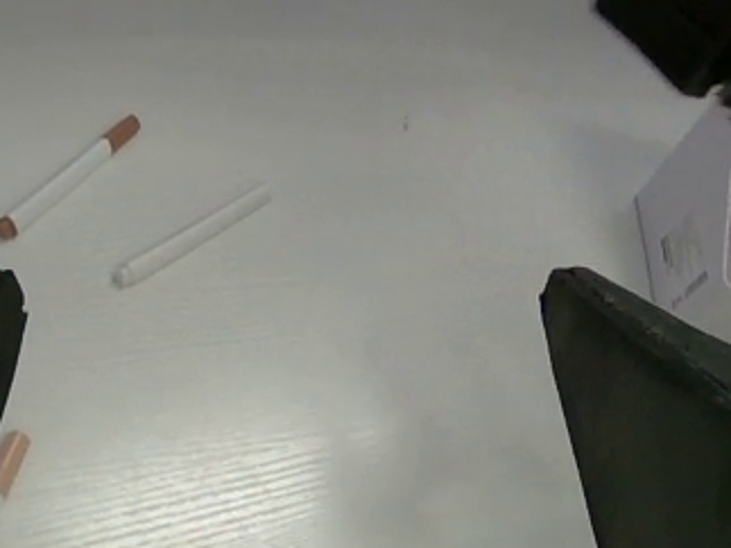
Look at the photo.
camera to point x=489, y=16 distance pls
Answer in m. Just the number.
0.787
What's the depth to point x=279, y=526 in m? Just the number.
0.453
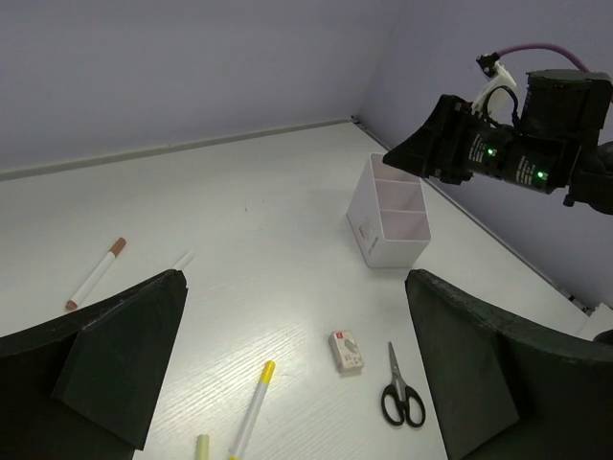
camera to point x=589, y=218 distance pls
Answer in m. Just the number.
0.711
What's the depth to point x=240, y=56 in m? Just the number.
0.720
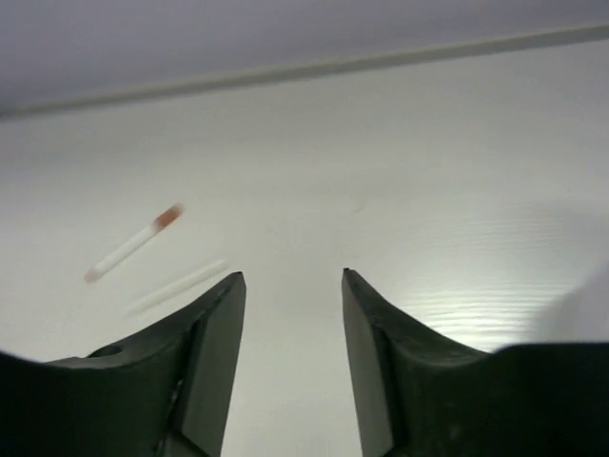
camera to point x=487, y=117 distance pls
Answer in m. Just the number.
0.391
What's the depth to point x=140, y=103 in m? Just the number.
0.546
